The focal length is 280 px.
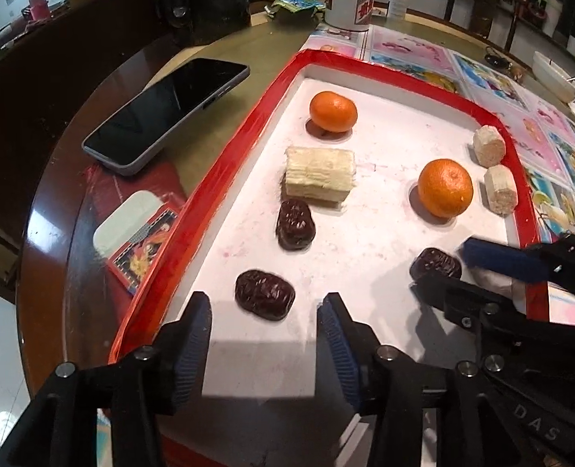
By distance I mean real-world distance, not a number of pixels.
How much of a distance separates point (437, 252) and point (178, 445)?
0.516ft

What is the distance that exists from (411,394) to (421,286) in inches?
3.20

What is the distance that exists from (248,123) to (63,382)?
0.514 feet

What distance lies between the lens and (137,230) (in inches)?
6.29

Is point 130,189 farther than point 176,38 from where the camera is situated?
No

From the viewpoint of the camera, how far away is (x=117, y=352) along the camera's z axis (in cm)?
8.9

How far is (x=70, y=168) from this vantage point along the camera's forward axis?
228 mm

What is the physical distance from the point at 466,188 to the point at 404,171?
0.05m

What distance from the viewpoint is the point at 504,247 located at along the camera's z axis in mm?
117

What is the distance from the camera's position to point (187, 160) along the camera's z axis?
19.6 centimetres

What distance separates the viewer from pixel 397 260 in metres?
0.15

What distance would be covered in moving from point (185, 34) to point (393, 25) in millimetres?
388

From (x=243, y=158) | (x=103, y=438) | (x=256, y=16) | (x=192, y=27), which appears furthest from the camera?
(x=256, y=16)

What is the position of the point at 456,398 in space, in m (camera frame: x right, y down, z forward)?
(0.046, 0.044, 0.056)

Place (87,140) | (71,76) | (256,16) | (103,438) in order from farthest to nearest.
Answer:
(71,76)
(256,16)
(87,140)
(103,438)

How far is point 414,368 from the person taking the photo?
2.72 inches

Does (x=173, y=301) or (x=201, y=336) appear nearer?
(x=201, y=336)

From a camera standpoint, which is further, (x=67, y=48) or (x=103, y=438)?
(x=67, y=48)

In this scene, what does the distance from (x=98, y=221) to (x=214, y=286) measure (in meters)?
0.10

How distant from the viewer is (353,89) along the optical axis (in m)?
0.23

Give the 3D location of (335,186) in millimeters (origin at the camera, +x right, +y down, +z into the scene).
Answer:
(25, -24, 144)

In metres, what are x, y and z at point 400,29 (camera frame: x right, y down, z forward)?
(0.223, -0.379, 0.399)

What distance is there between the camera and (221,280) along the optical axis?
0.448 feet
